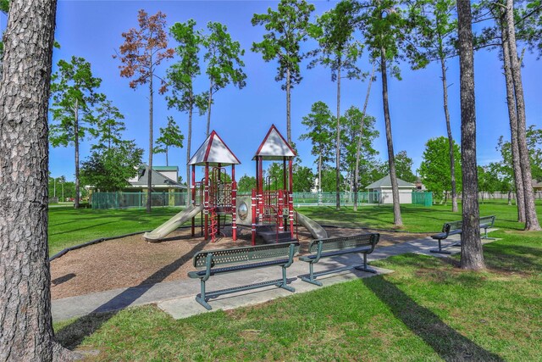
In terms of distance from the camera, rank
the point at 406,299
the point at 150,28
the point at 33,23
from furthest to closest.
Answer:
the point at 150,28 > the point at 406,299 > the point at 33,23

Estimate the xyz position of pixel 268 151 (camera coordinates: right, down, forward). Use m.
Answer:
(-0.11, -1.10, 12.16)

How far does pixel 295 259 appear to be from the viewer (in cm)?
852

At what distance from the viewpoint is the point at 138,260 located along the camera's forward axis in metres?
8.55

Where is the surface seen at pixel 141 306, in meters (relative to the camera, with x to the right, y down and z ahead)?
(-1.94, 1.89, 4.95)

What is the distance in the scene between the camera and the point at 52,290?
5941 mm

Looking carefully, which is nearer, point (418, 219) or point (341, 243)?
point (341, 243)

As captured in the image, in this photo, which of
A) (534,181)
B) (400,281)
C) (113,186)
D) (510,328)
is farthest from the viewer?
(534,181)

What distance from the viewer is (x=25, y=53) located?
309 centimetres

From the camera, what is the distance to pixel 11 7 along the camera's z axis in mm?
3092

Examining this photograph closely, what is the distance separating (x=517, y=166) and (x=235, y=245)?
1333cm

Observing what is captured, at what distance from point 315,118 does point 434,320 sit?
45.1 meters

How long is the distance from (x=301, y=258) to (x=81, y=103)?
40808mm

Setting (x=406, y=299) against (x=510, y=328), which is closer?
(x=510, y=328)

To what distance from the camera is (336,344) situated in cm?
363

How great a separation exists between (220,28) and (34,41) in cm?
3262

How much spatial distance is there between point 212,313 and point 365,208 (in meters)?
36.4

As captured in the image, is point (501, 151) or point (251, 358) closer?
point (251, 358)

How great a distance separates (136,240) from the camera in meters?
12.0

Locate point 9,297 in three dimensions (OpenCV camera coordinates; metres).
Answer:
(-2.33, 1.04, 2.93)

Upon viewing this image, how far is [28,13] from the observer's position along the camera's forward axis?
310 cm

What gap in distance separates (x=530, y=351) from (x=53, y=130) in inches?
1763

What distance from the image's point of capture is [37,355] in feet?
9.82
